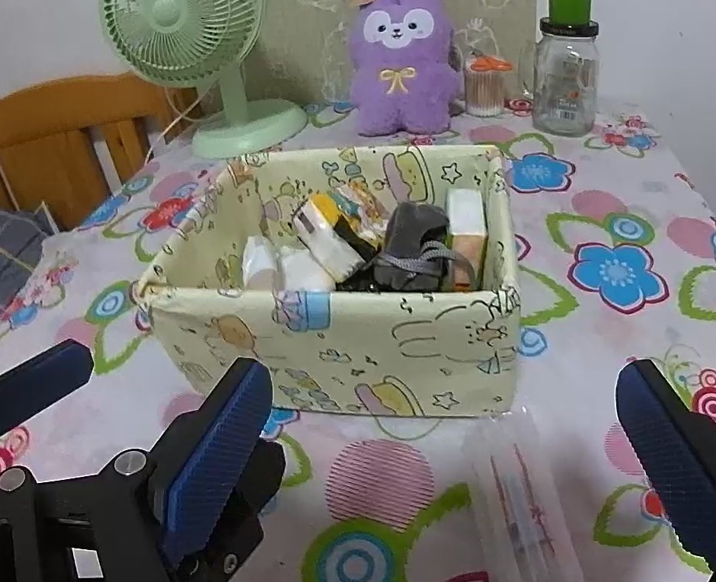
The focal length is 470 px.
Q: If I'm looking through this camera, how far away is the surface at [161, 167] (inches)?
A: 23.8 in
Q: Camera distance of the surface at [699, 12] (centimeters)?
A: 45.1 cm
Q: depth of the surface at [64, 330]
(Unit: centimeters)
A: 37.3 cm
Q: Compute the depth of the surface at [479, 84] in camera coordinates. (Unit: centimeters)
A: 55.1 cm
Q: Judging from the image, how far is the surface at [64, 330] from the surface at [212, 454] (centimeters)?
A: 37.5 cm
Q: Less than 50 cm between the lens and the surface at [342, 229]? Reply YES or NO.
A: YES
